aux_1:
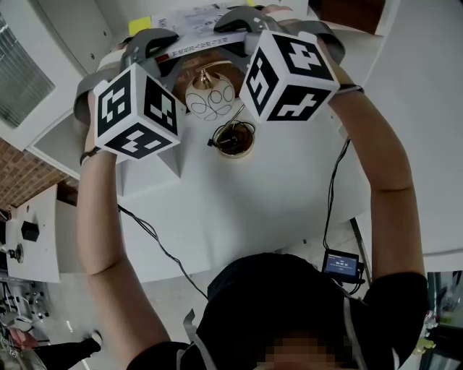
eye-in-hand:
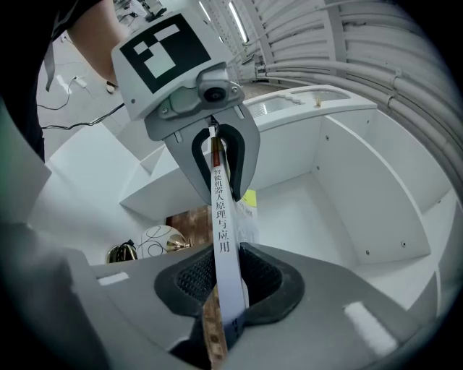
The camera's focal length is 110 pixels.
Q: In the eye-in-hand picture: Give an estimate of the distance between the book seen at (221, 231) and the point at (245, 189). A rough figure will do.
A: 58 mm
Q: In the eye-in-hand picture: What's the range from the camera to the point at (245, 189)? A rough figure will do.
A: 131 mm
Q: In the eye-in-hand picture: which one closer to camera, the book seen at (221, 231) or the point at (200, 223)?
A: The book seen at (221, 231)
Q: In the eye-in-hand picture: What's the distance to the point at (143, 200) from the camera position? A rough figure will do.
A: 391 mm
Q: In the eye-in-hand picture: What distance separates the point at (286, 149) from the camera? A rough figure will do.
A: 297 mm
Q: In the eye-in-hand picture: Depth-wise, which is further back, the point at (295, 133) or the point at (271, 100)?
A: The point at (271, 100)
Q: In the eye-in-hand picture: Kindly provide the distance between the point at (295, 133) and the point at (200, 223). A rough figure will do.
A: 545 mm
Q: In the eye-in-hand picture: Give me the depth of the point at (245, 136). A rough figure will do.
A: 109 mm
